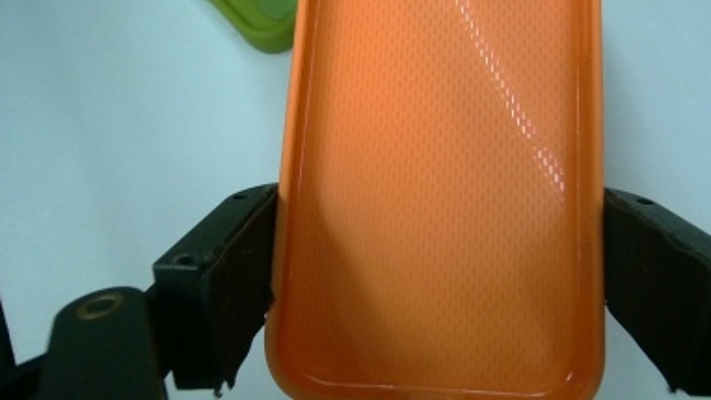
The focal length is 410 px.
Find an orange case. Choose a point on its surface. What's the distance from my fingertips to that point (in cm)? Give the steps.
Where the fingertips would meet: pixel (426, 200), depth ≈ 11.2 cm
Orange case: pixel (440, 255), depth ≈ 8.9 cm
Forward = object depth - fingertip depth = 8.9 - 11.2 = -2.3 cm
Right of the fingertips ≈ 0.1 cm
Down from the fingertips ≈ 1.1 cm
Total distance = sqrt(forward^2 + right^2 + down^2) = sqrt((-2.3)^2 + 0.1^2 + 1.1^2) = 2.6 cm
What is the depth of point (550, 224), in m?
0.090
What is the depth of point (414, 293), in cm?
8.8
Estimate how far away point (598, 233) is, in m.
0.085
